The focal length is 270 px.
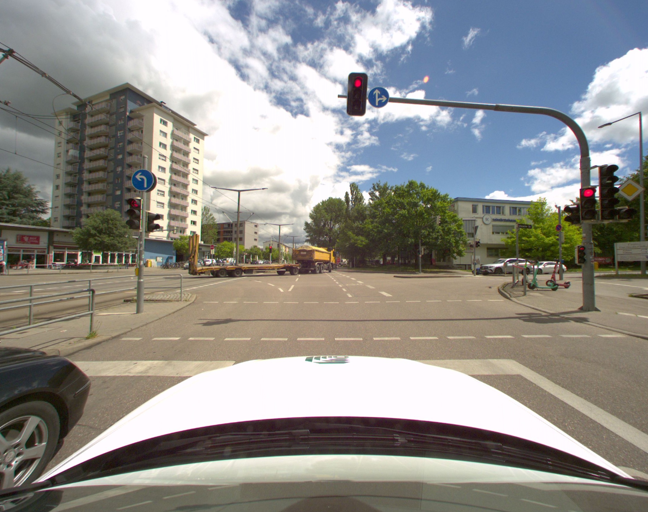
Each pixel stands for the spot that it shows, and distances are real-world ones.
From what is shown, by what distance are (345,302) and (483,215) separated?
3952 cm

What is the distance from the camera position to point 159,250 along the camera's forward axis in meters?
57.6

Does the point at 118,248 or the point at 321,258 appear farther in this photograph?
the point at 118,248

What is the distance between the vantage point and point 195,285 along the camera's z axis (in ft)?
50.4

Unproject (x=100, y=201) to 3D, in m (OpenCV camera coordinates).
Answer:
(-52.64, -12.59, 62.62)

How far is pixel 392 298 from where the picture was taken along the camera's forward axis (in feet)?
32.0

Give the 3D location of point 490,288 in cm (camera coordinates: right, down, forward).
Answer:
(765, 146, 1224)

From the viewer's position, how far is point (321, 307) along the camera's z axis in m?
8.20

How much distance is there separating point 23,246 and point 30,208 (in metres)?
27.2

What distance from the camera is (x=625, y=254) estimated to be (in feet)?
54.7

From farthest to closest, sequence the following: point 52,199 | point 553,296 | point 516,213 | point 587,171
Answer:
point 52,199, point 516,213, point 553,296, point 587,171

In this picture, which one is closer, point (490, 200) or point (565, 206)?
point (565, 206)

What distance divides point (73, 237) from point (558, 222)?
68.2 meters

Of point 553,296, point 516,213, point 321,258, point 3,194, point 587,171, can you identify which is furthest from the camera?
point 3,194

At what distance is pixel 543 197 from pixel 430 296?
40.6 metres

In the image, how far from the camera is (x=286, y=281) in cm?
1789

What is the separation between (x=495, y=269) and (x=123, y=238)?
1997 inches

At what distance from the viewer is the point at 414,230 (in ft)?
108

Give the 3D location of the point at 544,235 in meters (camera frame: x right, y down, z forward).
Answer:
(28.64, -2.65, 34.58)

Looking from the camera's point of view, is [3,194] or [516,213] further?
[3,194]

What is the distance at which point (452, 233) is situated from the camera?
39.2m

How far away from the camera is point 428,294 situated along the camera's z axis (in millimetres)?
10609

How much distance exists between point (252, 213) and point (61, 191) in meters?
69.3
